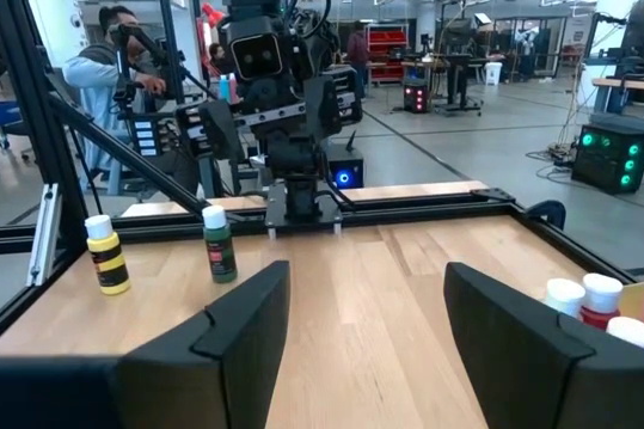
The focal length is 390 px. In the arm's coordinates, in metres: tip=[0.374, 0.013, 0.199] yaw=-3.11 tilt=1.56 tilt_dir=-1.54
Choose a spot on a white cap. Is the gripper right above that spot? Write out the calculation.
White cap: at (627, 328)
Where the gripper would land: below the image
Offset right in the image: about 0.181 m
Offset up in the image: about 0.118 m
Image right, in the arm's axes = (cos(yaw), sin(yaw)) = (cos(-3.11), sin(-3.11)) = (-1.000, -0.032)
Image up, in the arm's axes = (-sin(yaw), cos(yaw)) = (0.032, -1.000)
Move = offset right * image right + offset up * image up = 0.181 * (-1.000, -0.032) + 0.118 * (0.032, -1.000) = (-0.177, -0.124) m
Goal = tip + move = (0.374, 0.013) + (-0.177, -0.124) = (0.197, -0.111) m
Length of the move = sqrt((-0.177)^2 + (-0.124)^2) = 0.216 m
Lined up (within 0.02 m)? 0.216 >= 0.02, so no
